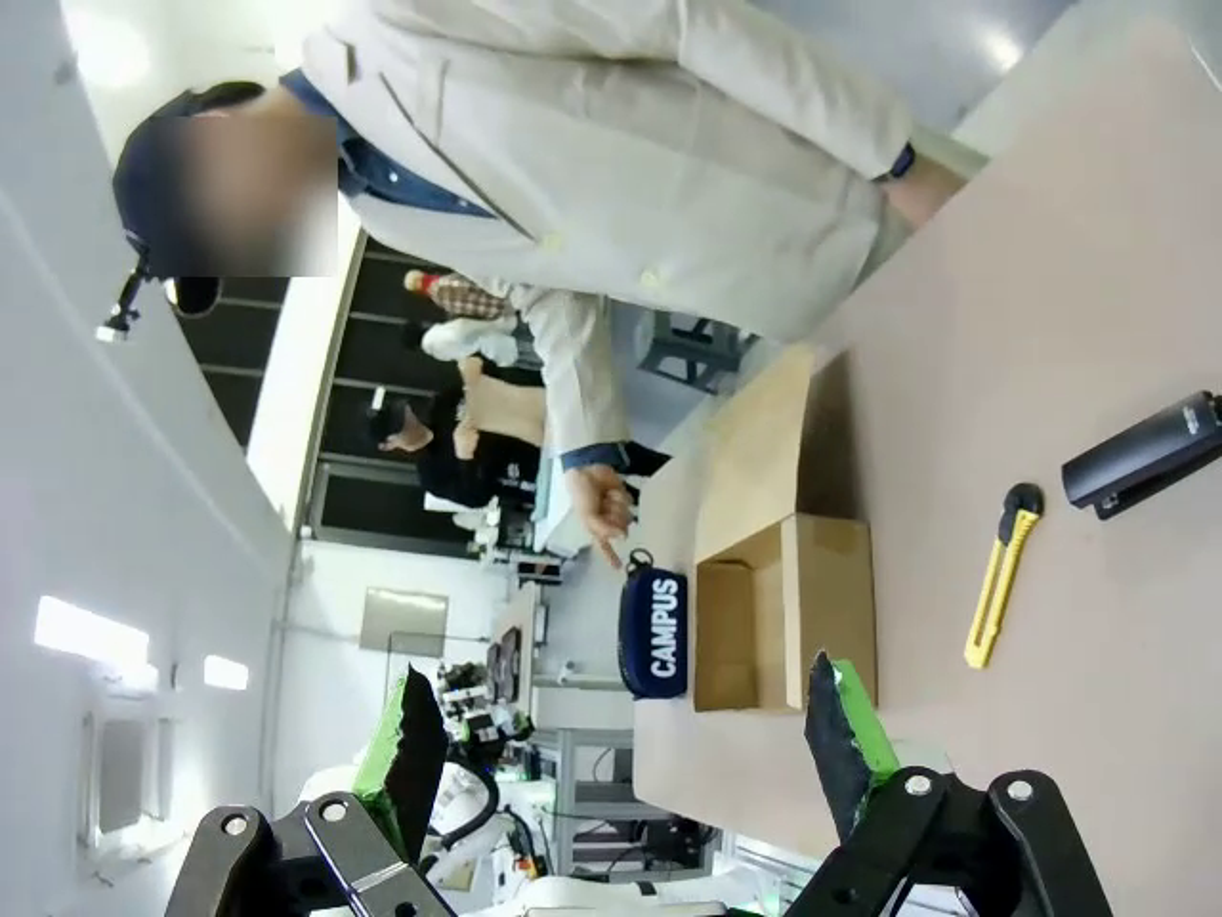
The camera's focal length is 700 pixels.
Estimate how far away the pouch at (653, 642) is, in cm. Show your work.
Real size ≈ 20.5 cm
Opposite edges: (653, 566), (653, 698)
Size in pixels = 698 - 566 = 132 px
Distance = focal length × real size / size in pixels = 700 × 20.5 / 132 = 108.7 cm
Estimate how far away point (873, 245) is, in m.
0.74
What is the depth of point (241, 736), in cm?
431.6
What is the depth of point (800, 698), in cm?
58.3
